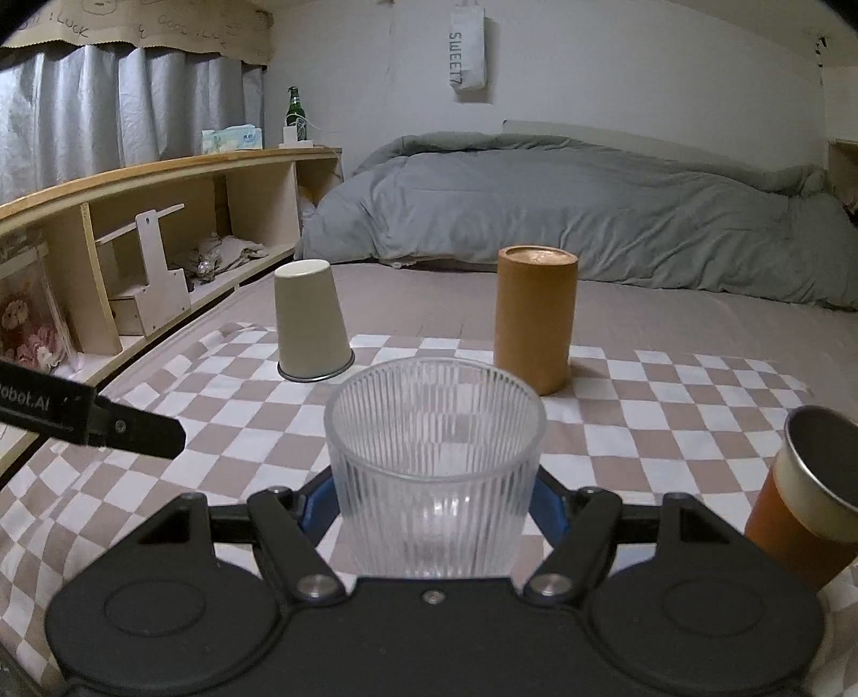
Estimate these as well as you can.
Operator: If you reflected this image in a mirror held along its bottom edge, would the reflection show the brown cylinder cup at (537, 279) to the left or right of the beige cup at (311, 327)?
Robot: Right
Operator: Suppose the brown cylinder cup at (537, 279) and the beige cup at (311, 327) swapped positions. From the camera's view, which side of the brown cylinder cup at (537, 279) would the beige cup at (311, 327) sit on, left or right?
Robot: Right
